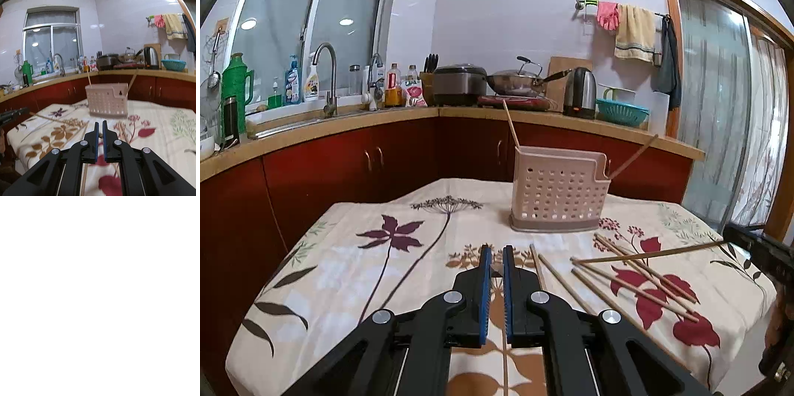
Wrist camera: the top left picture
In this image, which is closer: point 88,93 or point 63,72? point 88,93
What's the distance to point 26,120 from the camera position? 471 millimetres
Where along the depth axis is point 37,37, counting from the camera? 1143 millimetres
